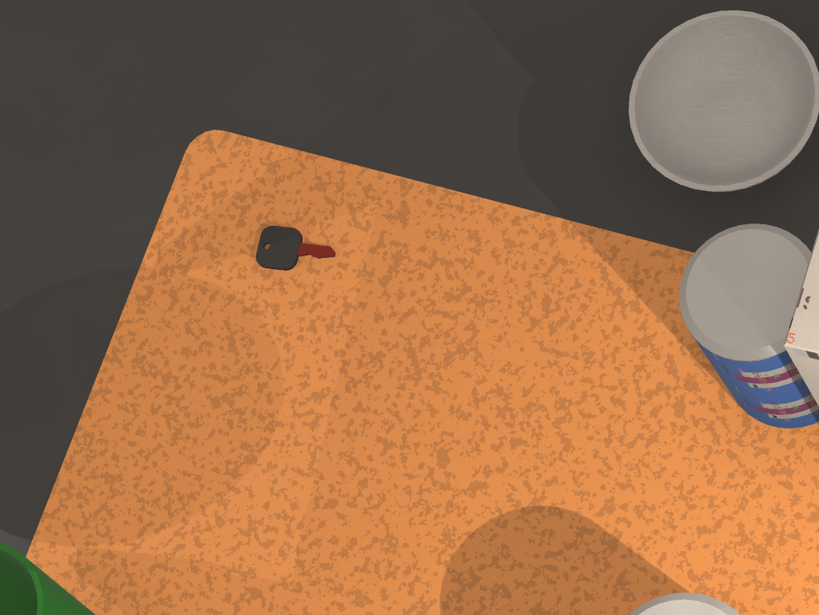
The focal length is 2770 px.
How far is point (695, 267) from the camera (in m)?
1.273
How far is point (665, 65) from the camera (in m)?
1.423
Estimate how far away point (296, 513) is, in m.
1.427
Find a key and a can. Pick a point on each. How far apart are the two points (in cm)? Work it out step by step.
Key: at (286, 248), depth ~ 147.3 cm
Can: at (750, 319), depth ~ 125.8 cm
Offset in the image plane ~ 22.3 cm
Depth offset = 147.3 - 125.8 = 21.5 cm
Distance = sqrt(offset in the image plane**2 + depth offset**2) = sqrt(22.3**2 + 21.5**2) = 31.0 cm
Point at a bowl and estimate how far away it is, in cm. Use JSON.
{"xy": [725, 101], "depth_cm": 142.4}
